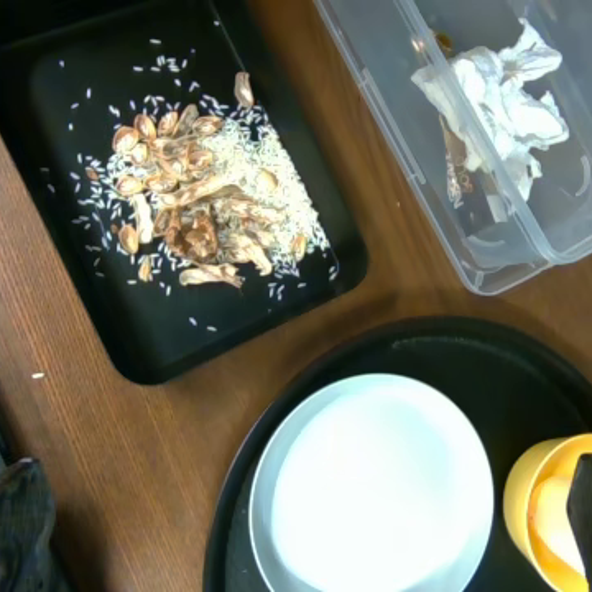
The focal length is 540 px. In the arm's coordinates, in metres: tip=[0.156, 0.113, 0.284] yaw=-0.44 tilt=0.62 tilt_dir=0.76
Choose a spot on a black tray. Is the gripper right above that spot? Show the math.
Black tray: pixel (45, 50)
Where the gripper would land: (207, 391)
Error right in the image ≈ -0.121 m
Error up in the image ≈ 0.237 m
Image right, in the arm's axes = (cos(yaw), sin(yaw)) = (cos(-0.44), sin(-0.44)) = (0.905, -0.426)
Image up, in the arm's axes = (-sin(yaw), cos(yaw)) = (0.426, 0.905)
Move = error right × image right + error up × image up = -0.121 × (0.905, -0.426) + 0.237 × (0.426, 0.905) = (-0.009, 0.266) m
Goal = tip + move = (0.156, 0.113) + (-0.009, 0.266) = (0.147, 0.379) m
Distance to move = √((-0.009)² + 0.266²) = 0.266 m
Lined up (within 0.02 m)? 0.266 ≥ 0.02, so no
